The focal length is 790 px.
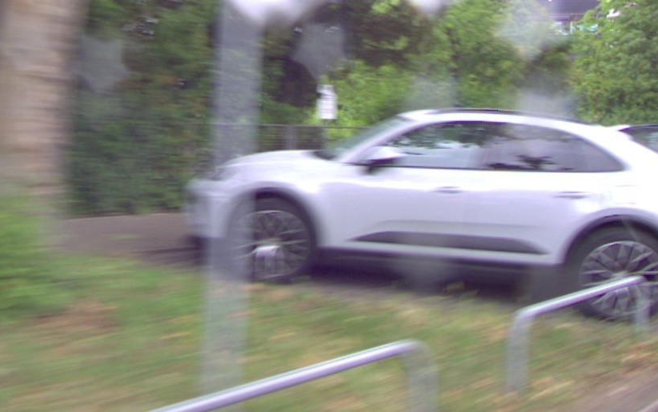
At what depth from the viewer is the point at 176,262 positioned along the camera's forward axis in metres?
7.47

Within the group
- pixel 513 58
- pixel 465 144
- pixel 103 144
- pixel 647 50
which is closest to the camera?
pixel 465 144

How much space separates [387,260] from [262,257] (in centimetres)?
109

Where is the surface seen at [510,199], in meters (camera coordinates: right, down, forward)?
(1.47, -0.06, 7.09)

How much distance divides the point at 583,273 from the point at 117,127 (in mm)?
5913

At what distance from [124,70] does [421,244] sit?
6.85 m

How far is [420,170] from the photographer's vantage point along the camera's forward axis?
7129 mm

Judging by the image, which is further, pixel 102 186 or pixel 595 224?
pixel 102 186

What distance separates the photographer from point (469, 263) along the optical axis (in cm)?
712

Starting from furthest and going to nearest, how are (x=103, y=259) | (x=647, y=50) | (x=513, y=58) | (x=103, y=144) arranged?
(x=647, y=50), (x=513, y=58), (x=103, y=144), (x=103, y=259)

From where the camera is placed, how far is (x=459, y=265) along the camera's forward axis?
23.5 ft

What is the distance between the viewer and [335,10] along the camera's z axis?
14.4 m

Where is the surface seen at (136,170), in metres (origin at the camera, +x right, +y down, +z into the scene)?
(-2.64, -0.46, 10.68)

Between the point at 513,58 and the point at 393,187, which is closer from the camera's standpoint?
the point at 393,187

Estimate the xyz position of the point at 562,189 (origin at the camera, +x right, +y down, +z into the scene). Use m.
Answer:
(1.87, -0.15, 7.04)

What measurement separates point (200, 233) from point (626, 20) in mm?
24687

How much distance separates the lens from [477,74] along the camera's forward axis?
70.7 feet

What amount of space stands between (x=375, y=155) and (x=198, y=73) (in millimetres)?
5404

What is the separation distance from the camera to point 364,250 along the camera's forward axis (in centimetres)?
715

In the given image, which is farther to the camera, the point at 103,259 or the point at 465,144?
the point at 465,144

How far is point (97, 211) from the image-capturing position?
10184 mm

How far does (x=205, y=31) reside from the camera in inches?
522

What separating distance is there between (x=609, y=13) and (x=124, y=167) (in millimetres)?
25803
